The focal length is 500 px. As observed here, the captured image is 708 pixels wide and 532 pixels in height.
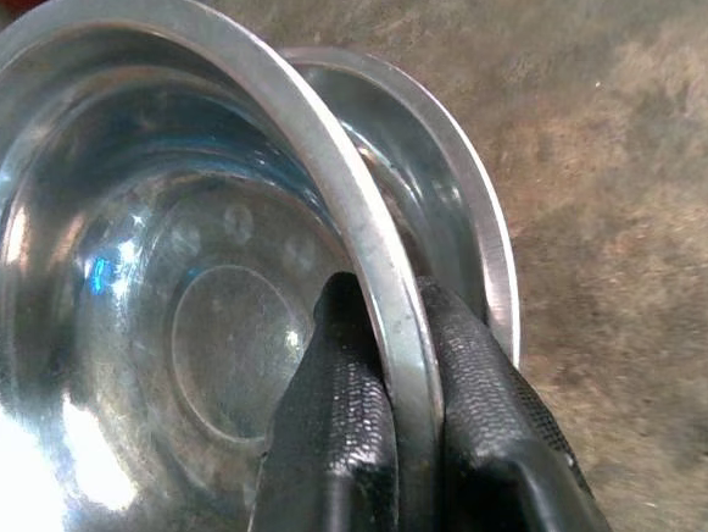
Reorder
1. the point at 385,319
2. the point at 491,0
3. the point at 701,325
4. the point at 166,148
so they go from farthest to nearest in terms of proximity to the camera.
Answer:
the point at 491,0
the point at 166,148
the point at 701,325
the point at 385,319

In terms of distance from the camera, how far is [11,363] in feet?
0.474

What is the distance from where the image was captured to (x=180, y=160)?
130 mm

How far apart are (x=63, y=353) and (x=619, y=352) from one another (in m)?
0.152

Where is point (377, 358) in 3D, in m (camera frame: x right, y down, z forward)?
(0.003, 0.012, 0.067)

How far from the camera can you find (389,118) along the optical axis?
0.472 feet

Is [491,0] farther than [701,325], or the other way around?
[491,0]

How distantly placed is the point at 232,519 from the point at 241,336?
4.8 centimetres

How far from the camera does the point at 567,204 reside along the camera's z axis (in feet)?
0.416

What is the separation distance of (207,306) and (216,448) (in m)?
0.039

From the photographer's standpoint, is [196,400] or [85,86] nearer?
[85,86]

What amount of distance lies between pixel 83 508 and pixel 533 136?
165 millimetres

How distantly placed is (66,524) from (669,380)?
0.522 ft

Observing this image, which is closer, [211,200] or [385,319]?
[385,319]

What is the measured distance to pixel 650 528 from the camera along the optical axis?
0.103 meters

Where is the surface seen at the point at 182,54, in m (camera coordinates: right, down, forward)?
(-0.031, -0.038, 0.088)

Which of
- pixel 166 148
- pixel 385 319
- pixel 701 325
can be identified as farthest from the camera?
pixel 166 148

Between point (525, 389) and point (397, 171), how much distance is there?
0.294 feet

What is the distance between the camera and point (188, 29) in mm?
78

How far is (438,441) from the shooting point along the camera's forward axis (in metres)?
0.063

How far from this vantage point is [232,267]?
136 millimetres

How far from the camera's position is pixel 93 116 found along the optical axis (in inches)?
4.76

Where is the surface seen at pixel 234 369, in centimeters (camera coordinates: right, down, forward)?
(-3.3, 2.8, 13.7)
